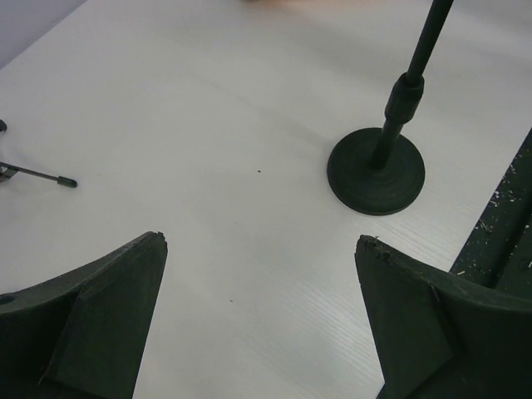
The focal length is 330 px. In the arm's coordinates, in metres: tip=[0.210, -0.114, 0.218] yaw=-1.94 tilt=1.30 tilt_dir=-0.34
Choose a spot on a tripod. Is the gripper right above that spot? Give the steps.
Tripod: at (8, 170)
Spot straight below the gripper: (286, 300)
Error right in the picture ≈ -0.345 m
Error up in the picture ≈ 0.161 m
Picture right, in the arm's axes = (cos(yaw), sin(yaw)) = (cos(-1.94), sin(-1.94)) = (-0.361, -0.933)
Picture up, in the arm's axes = (-sin(yaw), cos(yaw)) = (0.933, -0.361)
Move = error right × picture right + error up × picture up = -0.345 × (-0.361, -0.933) + 0.161 × (0.933, -0.361) = (0.275, 0.264) m
Target = tip + move = (0.210, -0.114) + (0.275, 0.264) = (0.485, 0.150) m
Distance to move = √(0.275² + 0.264²) = 0.381 m
Lined up (within 0.02 m)? 0.381 ≥ 0.02, so no
